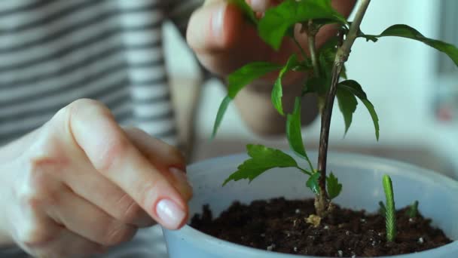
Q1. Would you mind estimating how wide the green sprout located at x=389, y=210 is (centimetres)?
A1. 0.6 cm

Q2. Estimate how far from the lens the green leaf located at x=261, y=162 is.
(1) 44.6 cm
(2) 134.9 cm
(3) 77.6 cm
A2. (1) 44.6 cm

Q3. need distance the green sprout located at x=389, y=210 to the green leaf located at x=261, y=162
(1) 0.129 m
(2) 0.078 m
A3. (2) 0.078 m

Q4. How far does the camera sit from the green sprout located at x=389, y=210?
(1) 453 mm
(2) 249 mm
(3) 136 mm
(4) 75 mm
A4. (1) 453 mm

